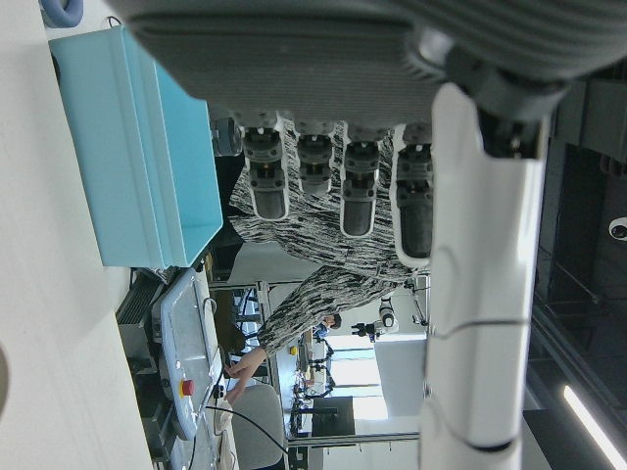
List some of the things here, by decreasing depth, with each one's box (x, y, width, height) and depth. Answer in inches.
red emergency stop button: [180, 380, 15, 17]; 33.8 in
light blue plastic bin: [50, 27, 172, 240]; 23.2 in

